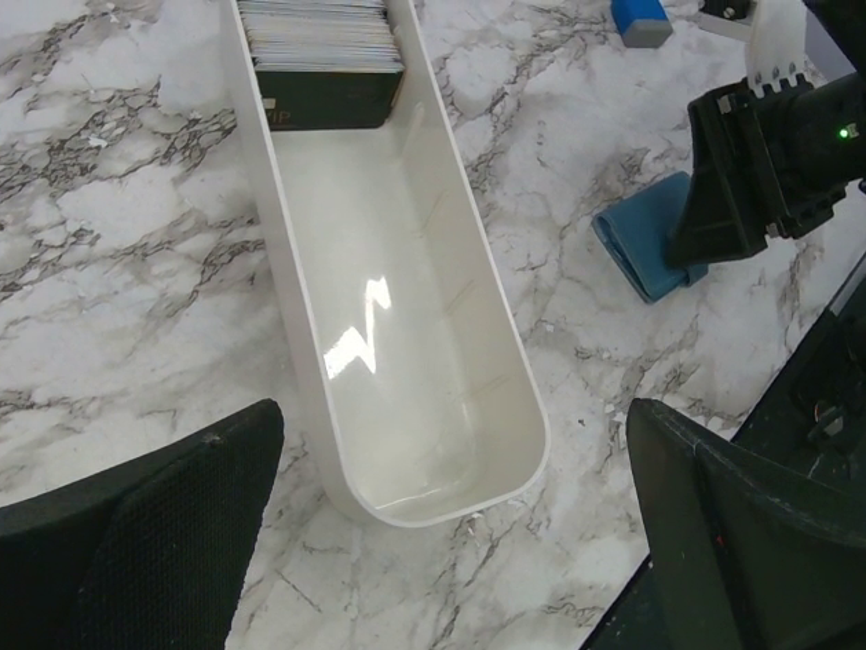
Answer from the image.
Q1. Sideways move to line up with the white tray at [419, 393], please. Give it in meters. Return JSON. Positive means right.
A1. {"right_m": -0.030}

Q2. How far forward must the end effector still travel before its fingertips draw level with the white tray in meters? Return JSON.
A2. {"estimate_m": 0.122}

